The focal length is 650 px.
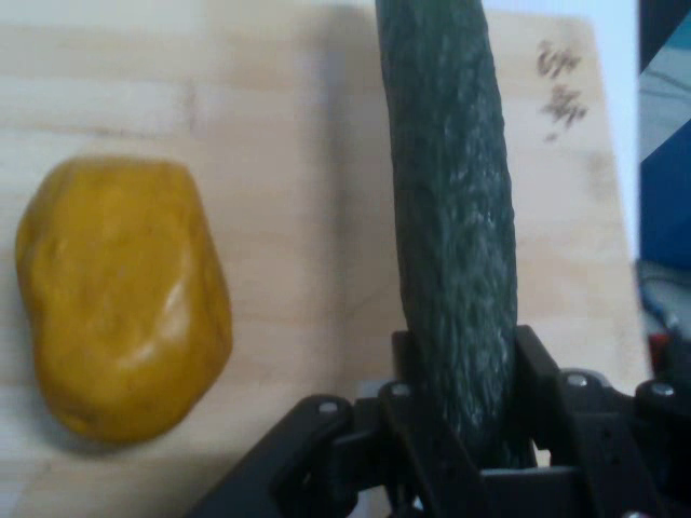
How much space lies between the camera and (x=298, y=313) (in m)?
0.241

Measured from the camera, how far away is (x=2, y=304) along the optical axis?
9.20 inches

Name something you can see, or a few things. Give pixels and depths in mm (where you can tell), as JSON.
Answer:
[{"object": "cucumber", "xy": [448, 162]}, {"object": "board", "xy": [293, 130], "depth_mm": 270}]

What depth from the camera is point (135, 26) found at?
0.915 ft

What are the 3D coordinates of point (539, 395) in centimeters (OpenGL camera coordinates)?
(4.2, -3.0, -14.4)

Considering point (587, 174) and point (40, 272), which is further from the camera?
point (587, 174)

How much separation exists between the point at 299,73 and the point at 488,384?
175mm

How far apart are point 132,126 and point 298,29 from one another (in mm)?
84

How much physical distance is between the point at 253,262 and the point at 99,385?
0.081 meters

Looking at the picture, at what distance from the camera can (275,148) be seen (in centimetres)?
26.5

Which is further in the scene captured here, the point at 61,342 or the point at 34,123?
the point at 34,123

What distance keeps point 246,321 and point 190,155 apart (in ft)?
0.237

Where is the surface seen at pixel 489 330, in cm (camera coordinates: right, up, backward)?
(3.4, -1.7, -15.5)

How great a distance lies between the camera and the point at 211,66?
27.6 cm

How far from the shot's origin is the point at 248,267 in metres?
0.244

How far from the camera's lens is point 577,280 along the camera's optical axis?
266 mm

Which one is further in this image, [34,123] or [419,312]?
[34,123]

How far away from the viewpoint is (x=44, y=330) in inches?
7.18
